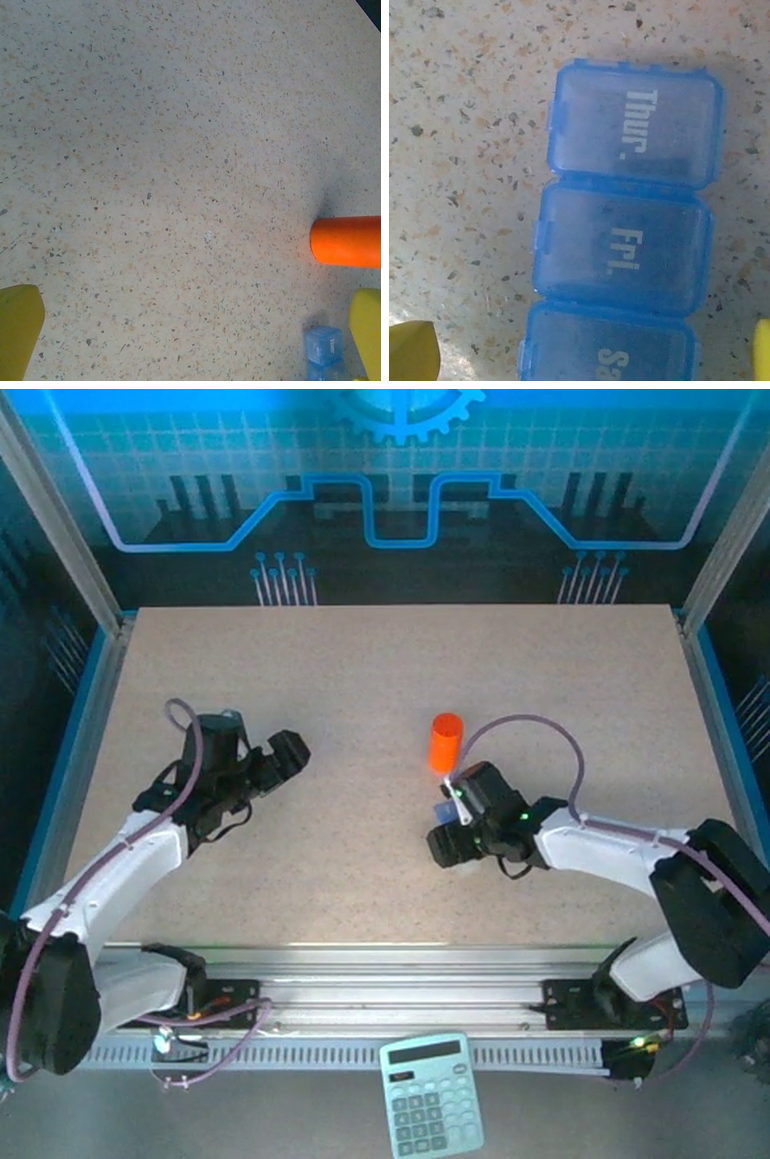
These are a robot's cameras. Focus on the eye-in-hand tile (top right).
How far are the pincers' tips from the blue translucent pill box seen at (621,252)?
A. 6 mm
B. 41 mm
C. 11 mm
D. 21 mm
D.
